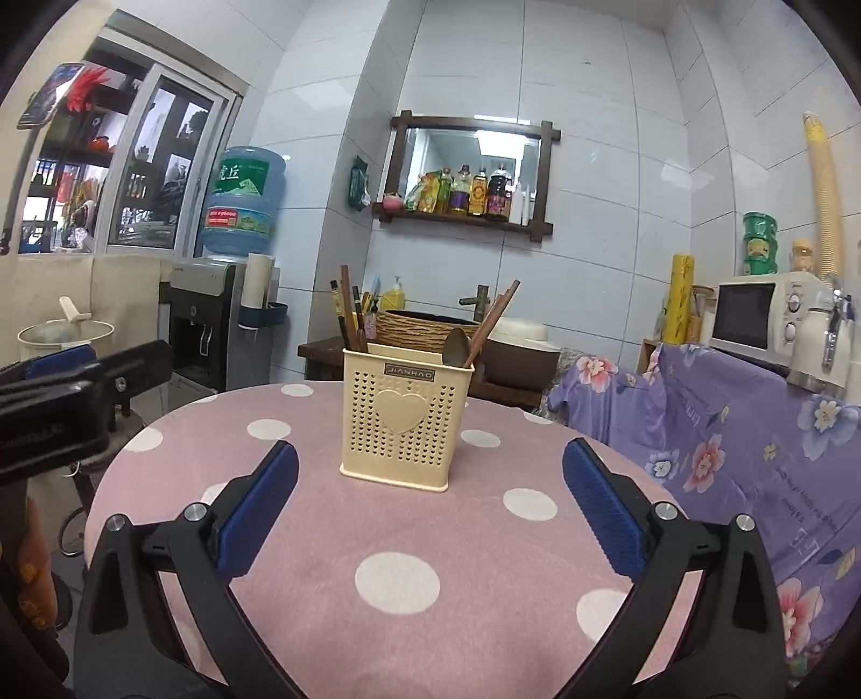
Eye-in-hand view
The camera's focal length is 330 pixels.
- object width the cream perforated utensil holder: 13.0 cm
